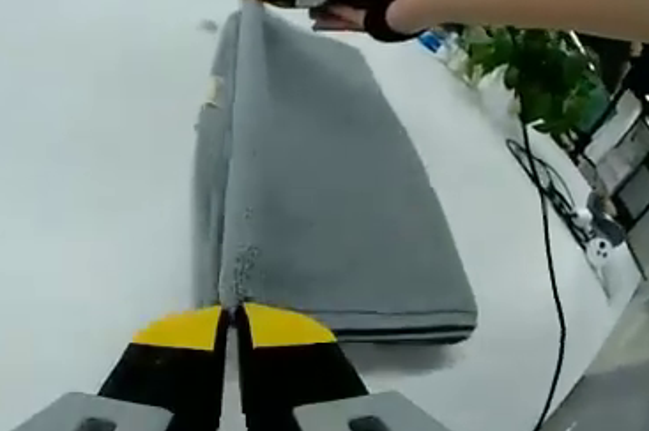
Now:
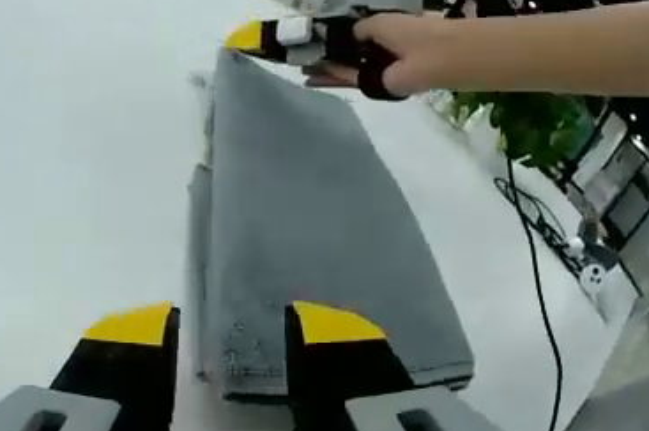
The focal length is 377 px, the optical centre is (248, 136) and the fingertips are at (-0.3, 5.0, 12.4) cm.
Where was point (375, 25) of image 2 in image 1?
out of view
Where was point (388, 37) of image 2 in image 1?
out of view
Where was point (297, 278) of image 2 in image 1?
[306, 225]
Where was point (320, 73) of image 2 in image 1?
[327, 15]
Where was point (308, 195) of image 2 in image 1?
[317, 137]
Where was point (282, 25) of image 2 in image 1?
out of view
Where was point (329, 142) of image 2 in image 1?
[340, 88]
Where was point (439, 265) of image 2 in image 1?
[447, 219]
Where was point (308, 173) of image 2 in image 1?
[318, 117]
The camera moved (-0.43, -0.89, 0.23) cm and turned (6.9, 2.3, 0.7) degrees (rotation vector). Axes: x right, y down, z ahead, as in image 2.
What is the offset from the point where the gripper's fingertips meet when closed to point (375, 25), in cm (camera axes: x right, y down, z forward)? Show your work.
In image 1: out of view, so can't triangulate
Depth ~ 27.8 cm
Right of the camera ~ 10.2 cm
Down from the camera ~ -8.9 cm
Offset = (right, down, depth) - fingertips = (10.2, -8.9, 27.8) - (-0.3, 5.0, 12.4) = (10.5, -13.9, 15.4) cm
Between the fingers? no
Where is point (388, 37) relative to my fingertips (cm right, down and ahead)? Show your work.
In image 1: out of view, so can't triangulate
Depth ~ 27.0 cm
Right of the camera ~ 10.8 cm
Down from the camera ~ -7.7 cm
Offset = (right, down, depth) - fingertips = (10.8, -7.7, 27.0) - (-0.3, 5.0, 12.4) = (11.1, -12.7, 14.6) cm
Between the fingers? no
